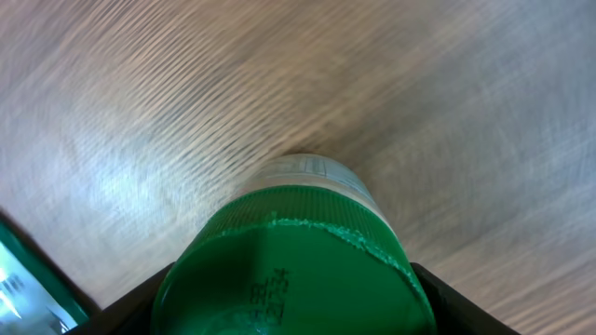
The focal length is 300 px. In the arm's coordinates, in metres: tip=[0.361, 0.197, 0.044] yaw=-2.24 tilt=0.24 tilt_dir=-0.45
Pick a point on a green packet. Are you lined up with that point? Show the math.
Green packet: pixel (42, 311)
Where the gripper would land: (301, 215)
Error right in the picture ≈ -0.136 m
Error up in the picture ≈ -0.053 m
Picture right, in the arm's axes = (cos(yaw), sin(yaw)) = (cos(-2.24), sin(-2.24)) = (-0.620, -0.784)
Picture up, in the arm's axes = (-sin(yaw), cos(yaw)) = (0.784, -0.620)
Move = error right × picture right + error up × picture up = -0.136 × (-0.620, -0.784) + (-0.053) × (0.784, -0.620) = (0.043, 0.139) m
Target = tip + move = (0.361, 0.197) + (0.043, 0.139) = (0.404, 0.336) m
Distance to move = √(0.043² + 0.139²) = 0.145 m
Lined up (within 0.02 m)? 0.145 ≥ 0.02, so no
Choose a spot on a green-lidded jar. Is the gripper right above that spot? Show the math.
Green-lidded jar: pixel (292, 265)
Where the gripper would land: (301, 215)
Error right in the picture ≈ 0.002 m
Error up in the picture ≈ 0.019 m (as if seen from straight overhead; perspective puts the point's pixel below the landing spot)
Picture right, in the arm's axes = (cos(yaw), sin(yaw)) = (cos(-2.24), sin(-2.24)) = (-0.620, -0.784)
Picture up, in the arm's axes = (-sin(yaw), cos(yaw)) = (0.784, -0.620)
Move = error right × picture right + error up × picture up = 0.002 × (-0.620, -0.784) + 0.019 × (0.784, -0.620) = (0.014, -0.013) m
Target = tip + move = (0.361, 0.197) + (0.014, -0.013) = (0.375, 0.184) m
Distance to move = √(0.014² + (-0.013)²) = 0.019 m
Lined up (within 0.02 m)? 0.019 < 0.02, so yes
